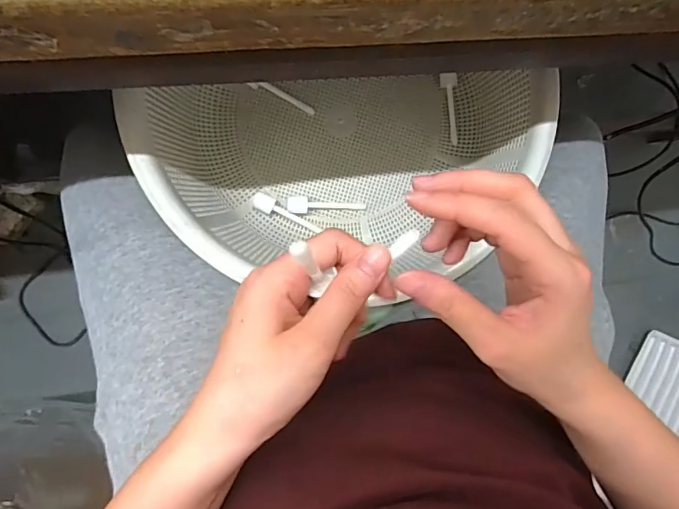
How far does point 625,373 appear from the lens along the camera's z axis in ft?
3.441

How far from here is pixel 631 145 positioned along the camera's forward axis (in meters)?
1.083

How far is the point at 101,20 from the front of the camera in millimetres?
216

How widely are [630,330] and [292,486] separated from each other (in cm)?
107.0

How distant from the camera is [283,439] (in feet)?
0.849

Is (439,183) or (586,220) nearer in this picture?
(439,183)

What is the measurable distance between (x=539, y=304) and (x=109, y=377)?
31.3cm

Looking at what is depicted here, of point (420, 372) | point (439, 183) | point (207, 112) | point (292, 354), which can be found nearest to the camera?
point (292, 354)

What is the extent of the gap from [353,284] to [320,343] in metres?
0.032

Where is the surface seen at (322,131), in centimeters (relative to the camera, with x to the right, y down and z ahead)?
(-1.7, -13.1, 49.6)

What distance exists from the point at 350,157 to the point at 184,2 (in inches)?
11.96

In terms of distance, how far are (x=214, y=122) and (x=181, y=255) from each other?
0.164 meters

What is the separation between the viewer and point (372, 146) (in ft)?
1.649

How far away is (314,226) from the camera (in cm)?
49.5

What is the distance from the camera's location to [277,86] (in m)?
0.490

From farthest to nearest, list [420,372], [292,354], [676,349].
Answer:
[676,349] > [420,372] > [292,354]

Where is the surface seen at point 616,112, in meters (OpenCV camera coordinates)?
(0.613, -0.315, 0.984)

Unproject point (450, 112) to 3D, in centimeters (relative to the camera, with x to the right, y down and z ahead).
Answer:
(12.3, -15.7, 50.4)

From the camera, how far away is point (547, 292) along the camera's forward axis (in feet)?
0.672

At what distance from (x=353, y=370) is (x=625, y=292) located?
99.0cm

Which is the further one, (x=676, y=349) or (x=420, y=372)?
(x=676, y=349)

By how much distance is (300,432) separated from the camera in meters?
0.259

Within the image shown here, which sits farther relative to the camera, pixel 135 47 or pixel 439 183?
pixel 135 47
